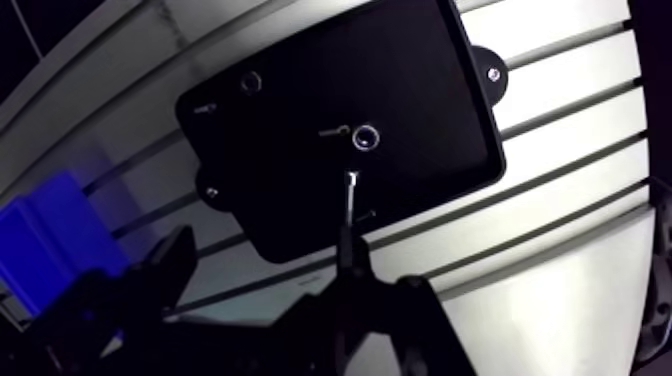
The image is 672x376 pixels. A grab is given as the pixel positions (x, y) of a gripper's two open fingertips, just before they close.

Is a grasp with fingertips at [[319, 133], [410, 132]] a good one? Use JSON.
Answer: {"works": false, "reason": "blocked"}

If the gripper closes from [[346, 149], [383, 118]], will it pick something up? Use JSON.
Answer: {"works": true}

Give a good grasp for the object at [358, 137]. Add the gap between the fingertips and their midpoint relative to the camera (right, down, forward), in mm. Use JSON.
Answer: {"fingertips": [[338, 136], [393, 129]], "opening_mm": 38, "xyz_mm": [23, -45, 260]}

